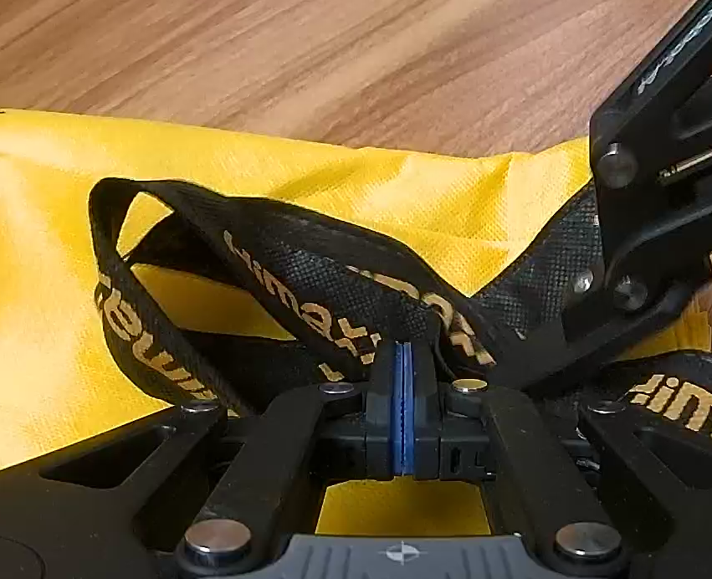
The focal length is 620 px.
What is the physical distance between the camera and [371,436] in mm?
98

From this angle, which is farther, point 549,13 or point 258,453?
point 549,13

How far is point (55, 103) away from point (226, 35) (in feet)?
0.292

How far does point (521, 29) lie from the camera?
263 millimetres

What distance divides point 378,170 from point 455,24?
10.6cm

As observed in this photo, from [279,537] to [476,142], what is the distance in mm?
187

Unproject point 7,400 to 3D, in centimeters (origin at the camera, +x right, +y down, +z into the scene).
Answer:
(-11.2, 3.8, 17.4)

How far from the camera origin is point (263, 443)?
0.282 feet

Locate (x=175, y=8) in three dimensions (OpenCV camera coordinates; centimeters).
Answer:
(-9.7, -14.4, 29.1)

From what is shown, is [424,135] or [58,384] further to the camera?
[424,135]

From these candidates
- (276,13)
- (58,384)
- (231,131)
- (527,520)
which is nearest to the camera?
(527,520)

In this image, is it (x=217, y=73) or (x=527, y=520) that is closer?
(x=527, y=520)

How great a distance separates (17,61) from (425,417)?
0.301 metres

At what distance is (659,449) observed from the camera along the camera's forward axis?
80mm

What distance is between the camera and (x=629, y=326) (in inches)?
4.47

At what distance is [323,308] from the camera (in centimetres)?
15.3

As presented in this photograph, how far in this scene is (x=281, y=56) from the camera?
10.24 inches

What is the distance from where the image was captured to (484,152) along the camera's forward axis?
0.223 meters

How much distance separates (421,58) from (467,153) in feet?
0.194

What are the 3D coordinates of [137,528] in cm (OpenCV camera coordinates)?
(-2.6, 2.9, 6.7)

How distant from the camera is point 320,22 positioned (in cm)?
27.4

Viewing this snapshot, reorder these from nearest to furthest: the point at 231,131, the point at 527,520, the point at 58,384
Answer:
the point at 527,520 → the point at 58,384 → the point at 231,131

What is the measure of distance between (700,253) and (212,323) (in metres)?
0.126
